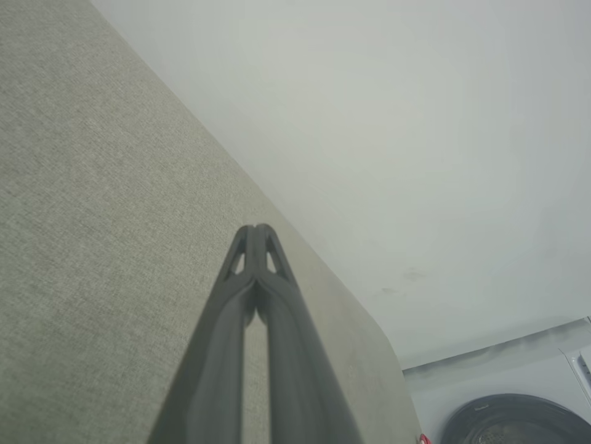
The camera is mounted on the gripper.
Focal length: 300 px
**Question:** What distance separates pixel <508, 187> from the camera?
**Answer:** It's 72.5 cm away.

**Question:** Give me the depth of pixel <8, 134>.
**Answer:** 15.3 cm.

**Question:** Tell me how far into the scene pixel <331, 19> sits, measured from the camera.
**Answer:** Somewhere near 50.0 cm.

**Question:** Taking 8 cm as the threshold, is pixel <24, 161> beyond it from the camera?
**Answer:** yes

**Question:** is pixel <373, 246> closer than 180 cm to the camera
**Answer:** yes

